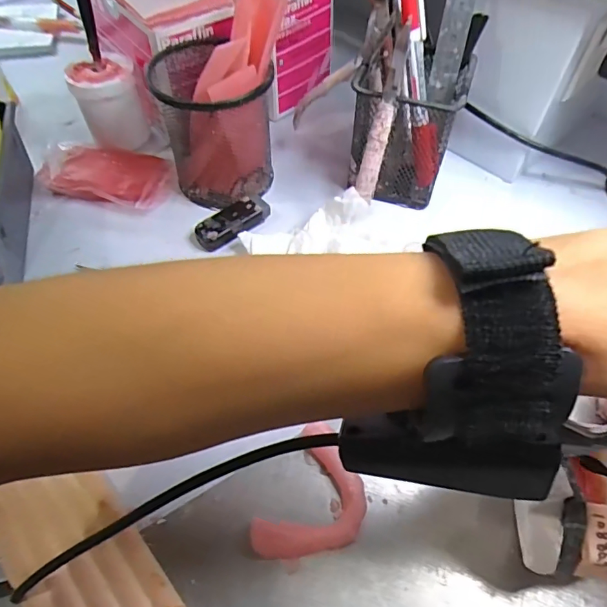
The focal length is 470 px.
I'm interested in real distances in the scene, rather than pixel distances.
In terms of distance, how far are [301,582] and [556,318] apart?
7.58 inches

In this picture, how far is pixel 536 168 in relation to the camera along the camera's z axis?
42.4 cm

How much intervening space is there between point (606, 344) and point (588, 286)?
14 millimetres

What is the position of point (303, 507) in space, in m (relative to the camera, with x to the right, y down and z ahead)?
(0.000, 0.111, 0.256)

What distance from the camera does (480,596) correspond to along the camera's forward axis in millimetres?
231

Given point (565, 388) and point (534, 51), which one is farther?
point (534, 51)

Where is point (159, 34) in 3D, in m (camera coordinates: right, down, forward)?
(-0.107, -0.199, 0.348)

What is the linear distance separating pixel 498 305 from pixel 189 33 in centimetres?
35.4

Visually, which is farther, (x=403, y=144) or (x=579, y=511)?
(x=403, y=144)

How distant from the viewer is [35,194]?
39.3 centimetres

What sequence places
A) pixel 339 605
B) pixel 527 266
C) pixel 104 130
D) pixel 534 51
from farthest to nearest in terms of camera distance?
pixel 104 130 → pixel 534 51 → pixel 339 605 → pixel 527 266

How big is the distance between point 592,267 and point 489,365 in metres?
0.04

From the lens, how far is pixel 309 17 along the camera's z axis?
1.361ft

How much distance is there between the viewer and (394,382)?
0.11 m

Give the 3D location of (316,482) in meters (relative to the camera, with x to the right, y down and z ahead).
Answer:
(0.007, 0.100, 0.262)

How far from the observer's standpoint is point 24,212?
1.195 feet

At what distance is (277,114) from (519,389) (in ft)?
1.36

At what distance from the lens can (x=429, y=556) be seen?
24.1 centimetres

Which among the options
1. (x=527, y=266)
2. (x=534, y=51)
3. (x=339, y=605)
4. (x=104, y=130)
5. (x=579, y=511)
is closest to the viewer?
(x=527, y=266)

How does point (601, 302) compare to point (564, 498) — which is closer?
point (601, 302)

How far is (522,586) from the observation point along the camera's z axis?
0.23 metres

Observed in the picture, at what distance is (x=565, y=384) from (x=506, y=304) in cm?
2.4

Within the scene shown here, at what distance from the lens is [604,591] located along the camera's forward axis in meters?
0.23
